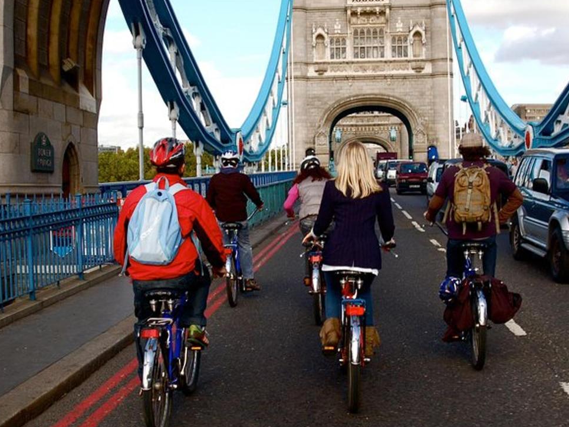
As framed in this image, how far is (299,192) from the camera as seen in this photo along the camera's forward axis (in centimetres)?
775

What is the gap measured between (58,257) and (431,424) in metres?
6.14

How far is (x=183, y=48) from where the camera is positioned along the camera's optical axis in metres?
31.1

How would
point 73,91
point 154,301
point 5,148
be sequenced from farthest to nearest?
point 73,91
point 5,148
point 154,301

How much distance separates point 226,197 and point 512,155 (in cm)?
3986

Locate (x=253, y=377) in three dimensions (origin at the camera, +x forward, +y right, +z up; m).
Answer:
(5.62, -0.22, -1.18)

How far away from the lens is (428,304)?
332 inches

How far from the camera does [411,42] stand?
62.4 metres

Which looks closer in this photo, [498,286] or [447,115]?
[498,286]

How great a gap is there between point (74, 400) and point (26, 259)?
139 inches

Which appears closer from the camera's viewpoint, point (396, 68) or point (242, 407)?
point (242, 407)

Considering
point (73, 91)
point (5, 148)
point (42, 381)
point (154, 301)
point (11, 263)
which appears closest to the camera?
point (154, 301)

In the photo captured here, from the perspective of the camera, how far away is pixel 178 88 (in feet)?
95.4

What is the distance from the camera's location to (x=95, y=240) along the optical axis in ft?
35.1

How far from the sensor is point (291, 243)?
1562 cm

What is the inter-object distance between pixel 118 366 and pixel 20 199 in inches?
281

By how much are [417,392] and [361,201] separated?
132cm

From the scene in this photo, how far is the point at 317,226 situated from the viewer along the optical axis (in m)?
5.18

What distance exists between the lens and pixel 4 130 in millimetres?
12118

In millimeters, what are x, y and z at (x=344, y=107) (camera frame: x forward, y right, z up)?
(62230, 4773, 8525)

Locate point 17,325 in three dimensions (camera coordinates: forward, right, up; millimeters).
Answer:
(7368, -2488, -1044)

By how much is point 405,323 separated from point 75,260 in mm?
4646

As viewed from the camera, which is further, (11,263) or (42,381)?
(11,263)
